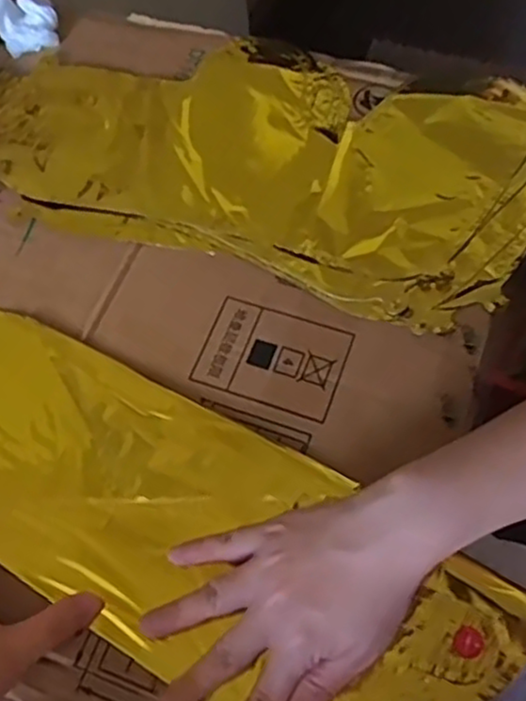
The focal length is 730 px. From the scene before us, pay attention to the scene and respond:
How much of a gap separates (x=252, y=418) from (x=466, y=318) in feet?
0.509

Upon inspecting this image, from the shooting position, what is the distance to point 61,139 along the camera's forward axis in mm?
568

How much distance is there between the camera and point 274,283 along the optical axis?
0.492 m

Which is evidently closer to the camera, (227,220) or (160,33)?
(227,220)

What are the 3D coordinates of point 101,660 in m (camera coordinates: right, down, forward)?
(-0.086, 0.164, 0.391)

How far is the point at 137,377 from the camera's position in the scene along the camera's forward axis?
46.6 centimetres

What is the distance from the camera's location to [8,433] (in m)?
0.454

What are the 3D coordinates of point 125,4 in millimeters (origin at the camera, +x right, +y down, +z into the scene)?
(-271, -684, 1424)

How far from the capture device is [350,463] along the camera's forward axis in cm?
43.2

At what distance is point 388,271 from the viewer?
19.29 inches

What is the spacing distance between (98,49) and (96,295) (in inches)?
9.81

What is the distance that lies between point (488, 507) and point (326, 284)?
186 mm

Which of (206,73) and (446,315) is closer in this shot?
(446,315)

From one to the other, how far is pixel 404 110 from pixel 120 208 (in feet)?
0.761

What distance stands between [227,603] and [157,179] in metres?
0.304

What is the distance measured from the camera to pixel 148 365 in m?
0.472

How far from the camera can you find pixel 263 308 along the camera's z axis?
0.486 meters

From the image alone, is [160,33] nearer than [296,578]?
No

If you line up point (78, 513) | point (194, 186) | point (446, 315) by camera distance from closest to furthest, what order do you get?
point (78, 513)
point (446, 315)
point (194, 186)

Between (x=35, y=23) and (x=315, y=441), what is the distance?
44.0cm

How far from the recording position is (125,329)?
0.488m

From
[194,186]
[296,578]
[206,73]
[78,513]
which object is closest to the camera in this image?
[296,578]

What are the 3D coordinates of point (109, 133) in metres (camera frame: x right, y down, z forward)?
(-0.120, -0.170, 0.569)
